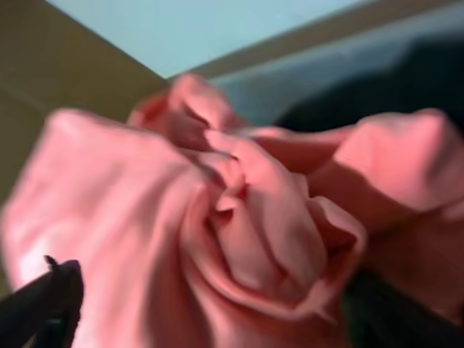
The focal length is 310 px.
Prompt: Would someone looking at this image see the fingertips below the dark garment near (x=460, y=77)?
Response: Yes

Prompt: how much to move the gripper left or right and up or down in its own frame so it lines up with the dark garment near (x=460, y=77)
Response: Right: 0.190 m, then up: 0.039 m

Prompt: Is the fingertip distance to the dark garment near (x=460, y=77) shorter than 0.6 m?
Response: Yes

